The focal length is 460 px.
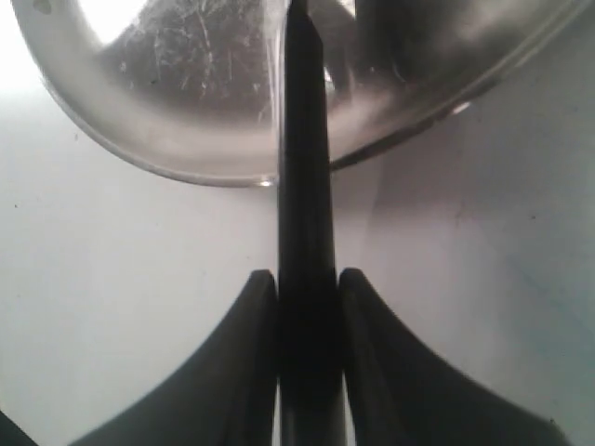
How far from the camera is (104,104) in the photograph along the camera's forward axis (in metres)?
0.172

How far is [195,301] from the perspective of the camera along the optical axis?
0.172 m

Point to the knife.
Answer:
[306,167]

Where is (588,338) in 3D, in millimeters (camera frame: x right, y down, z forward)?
(71, 33, 112)

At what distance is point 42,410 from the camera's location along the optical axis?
217 millimetres

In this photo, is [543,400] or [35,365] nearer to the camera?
[543,400]

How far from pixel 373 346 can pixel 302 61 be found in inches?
3.23

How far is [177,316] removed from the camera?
0.580 ft

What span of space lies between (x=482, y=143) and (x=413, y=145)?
18 mm

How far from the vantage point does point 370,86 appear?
133 millimetres

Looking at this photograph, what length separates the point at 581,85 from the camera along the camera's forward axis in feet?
0.370

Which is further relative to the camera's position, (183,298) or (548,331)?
(183,298)

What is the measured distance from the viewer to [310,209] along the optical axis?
109 mm

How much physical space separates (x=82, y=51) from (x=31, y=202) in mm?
83

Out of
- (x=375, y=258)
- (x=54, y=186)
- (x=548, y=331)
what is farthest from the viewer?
(x=54, y=186)

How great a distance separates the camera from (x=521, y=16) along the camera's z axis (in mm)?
115

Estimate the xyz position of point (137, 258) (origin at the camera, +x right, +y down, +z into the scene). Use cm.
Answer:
(-6.5, 2.3, 18.7)
